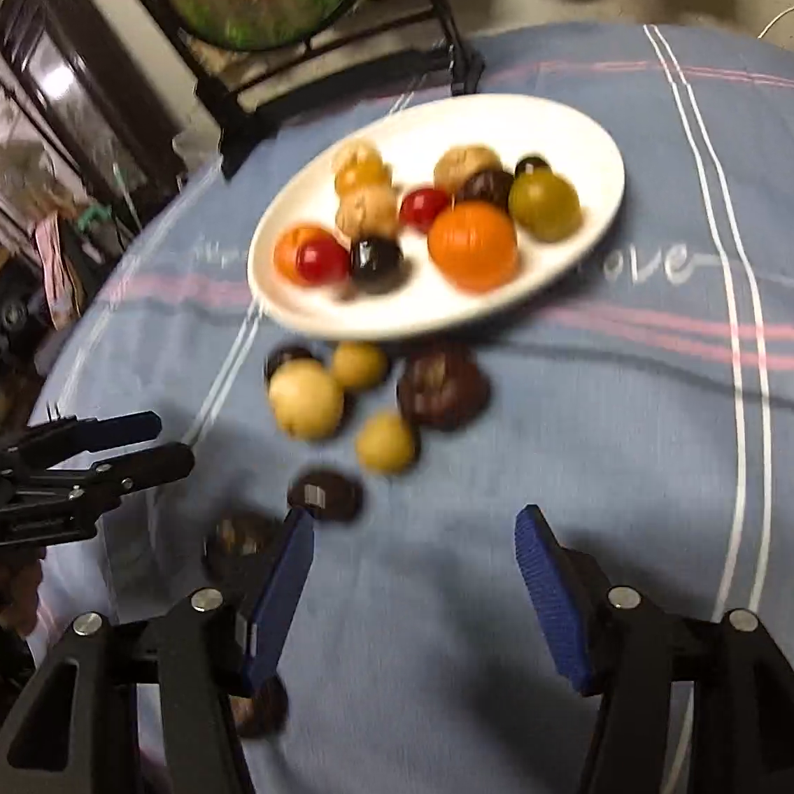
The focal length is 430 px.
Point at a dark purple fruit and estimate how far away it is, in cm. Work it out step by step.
Pixel: (377, 259)
Edges: (351, 266), (404, 263)
Apparent span = sqrt((404 - 351)**2 + (266 - 263)**2) = 53 px
Actual span ~ 3.0 cm
Depth = focal length * actual span / apparent span = 430 * 3.0 / 53 = 24.3 cm
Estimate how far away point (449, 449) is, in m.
0.191
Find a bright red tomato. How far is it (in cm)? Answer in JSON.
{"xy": [420, 209], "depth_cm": 24.2}
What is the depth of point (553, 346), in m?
0.190
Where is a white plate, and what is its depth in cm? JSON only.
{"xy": [513, 124], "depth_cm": 27.6}
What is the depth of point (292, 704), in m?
0.152
